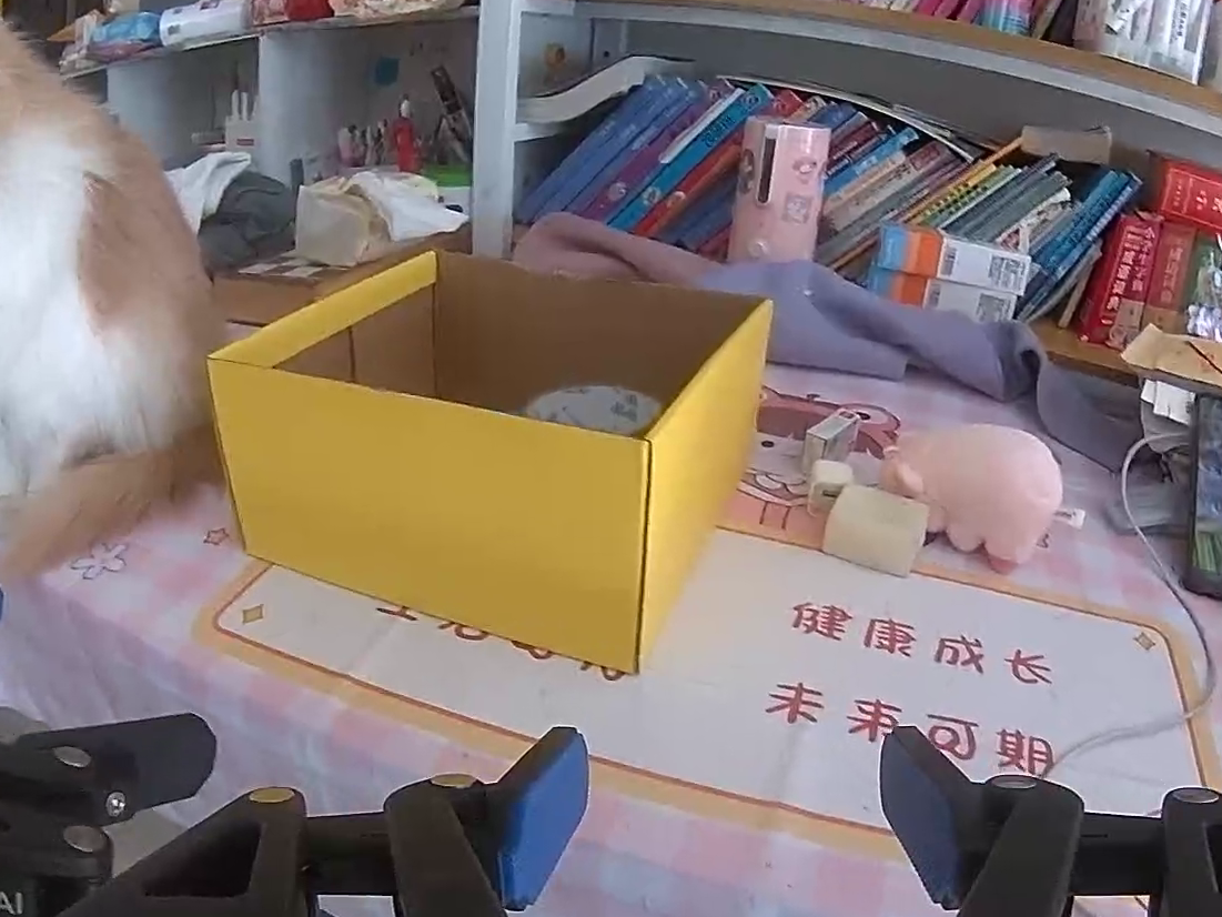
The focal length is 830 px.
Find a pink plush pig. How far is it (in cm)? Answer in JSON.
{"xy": [980, 484], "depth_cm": 46.4}
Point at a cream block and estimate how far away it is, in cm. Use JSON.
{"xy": [872, 530], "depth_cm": 46.2}
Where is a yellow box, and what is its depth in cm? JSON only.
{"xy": [445, 496], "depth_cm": 34.5}
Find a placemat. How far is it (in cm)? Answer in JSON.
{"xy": [911, 685], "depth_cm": 39.2}
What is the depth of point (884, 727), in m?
0.367
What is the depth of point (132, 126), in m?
0.967
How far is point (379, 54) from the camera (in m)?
1.023
